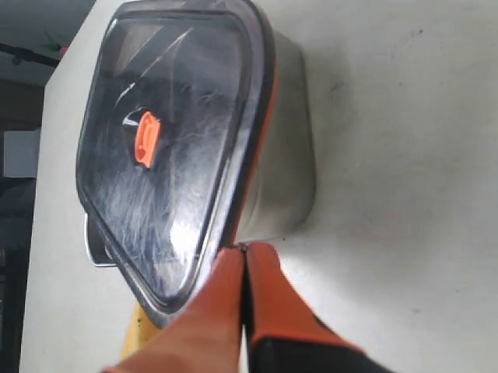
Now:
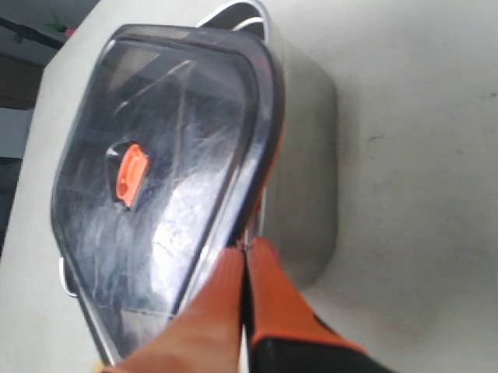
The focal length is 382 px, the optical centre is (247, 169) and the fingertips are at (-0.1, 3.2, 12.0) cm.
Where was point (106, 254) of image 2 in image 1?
[133, 211]
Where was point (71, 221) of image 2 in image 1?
[97, 190]
